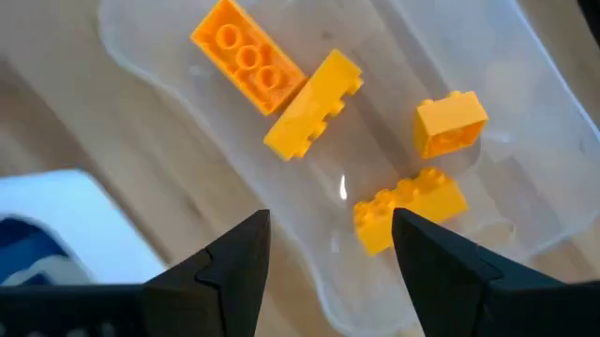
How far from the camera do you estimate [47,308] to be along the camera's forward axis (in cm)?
3.6

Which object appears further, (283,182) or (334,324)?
(334,324)

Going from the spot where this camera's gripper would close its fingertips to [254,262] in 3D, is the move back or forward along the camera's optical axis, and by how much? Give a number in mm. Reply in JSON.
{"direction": "back", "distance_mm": 26}

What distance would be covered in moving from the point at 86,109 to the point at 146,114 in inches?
1.79

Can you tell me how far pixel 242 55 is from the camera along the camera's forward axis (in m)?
0.174

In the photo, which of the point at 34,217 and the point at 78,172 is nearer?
the point at 34,217

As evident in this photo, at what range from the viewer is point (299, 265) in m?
0.230

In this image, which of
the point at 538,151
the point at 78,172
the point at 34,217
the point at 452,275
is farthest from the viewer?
the point at 78,172

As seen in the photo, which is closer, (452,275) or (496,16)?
(452,275)

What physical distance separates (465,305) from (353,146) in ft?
0.489

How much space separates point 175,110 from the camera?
21.2cm

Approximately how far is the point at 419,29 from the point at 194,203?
19.4cm

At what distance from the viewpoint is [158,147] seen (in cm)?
21.9

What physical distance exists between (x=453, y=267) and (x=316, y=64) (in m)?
0.159

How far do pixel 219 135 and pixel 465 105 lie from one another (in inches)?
6.11

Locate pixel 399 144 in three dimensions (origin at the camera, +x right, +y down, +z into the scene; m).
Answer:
(0.064, -0.017, 0.204)

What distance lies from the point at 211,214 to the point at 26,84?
161mm

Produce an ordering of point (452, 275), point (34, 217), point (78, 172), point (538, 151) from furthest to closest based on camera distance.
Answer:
1. point (78, 172)
2. point (538, 151)
3. point (34, 217)
4. point (452, 275)

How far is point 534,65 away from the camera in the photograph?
0.612 feet

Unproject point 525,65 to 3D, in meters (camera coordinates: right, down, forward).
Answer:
(0.138, -0.065, 0.187)

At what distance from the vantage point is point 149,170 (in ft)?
0.733

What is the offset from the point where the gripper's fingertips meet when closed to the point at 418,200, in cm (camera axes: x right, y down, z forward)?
(5.7, 0.0, 6.9)

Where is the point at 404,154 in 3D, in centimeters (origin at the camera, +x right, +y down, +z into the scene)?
(6.8, -1.0, 20.5)

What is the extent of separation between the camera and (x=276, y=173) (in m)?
0.216

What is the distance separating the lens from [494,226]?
0.212 metres

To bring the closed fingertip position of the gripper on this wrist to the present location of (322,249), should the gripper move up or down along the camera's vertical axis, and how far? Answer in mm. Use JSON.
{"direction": "down", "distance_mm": 41}

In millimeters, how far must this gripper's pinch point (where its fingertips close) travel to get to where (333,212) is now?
111
